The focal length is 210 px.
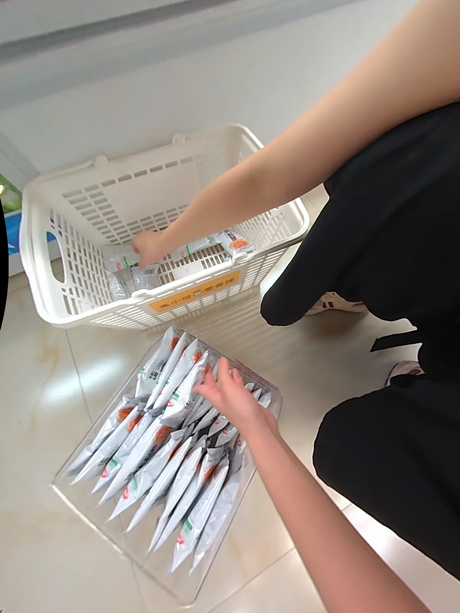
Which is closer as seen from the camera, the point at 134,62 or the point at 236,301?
the point at 134,62

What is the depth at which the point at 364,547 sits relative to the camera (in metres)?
0.18

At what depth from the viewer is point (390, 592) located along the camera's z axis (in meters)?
0.16

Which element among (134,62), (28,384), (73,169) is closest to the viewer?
(134,62)

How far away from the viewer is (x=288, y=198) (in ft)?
0.86

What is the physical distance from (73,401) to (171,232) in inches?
17.58

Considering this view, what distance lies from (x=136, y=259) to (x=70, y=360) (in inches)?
11.73

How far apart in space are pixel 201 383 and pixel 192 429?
0.09 metres

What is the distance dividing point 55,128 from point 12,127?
0.182 ft

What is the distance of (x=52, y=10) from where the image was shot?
26.4 cm

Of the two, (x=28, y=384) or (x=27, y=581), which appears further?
(x=28, y=384)

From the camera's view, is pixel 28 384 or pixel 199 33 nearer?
pixel 199 33

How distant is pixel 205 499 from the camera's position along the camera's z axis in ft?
0.97

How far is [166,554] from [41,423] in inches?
14.86

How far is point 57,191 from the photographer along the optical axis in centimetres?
39.9

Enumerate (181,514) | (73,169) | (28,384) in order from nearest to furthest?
1. (181,514)
2. (73,169)
3. (28,384)

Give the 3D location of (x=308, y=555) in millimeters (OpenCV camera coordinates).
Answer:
(66, 208, 172)

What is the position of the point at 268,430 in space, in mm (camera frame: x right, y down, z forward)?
(44, 143, 237)

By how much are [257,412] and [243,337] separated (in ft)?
0.92

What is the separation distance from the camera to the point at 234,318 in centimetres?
53.7

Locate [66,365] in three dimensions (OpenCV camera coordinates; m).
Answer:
(-0.397, 0.144, 0.499)

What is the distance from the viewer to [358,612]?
0.14 metres

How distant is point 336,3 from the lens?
387mm
